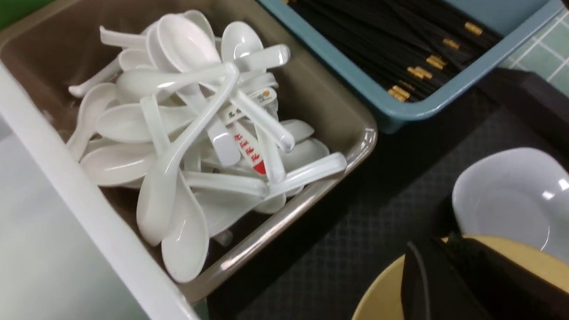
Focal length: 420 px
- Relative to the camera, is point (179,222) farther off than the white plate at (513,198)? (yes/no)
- no
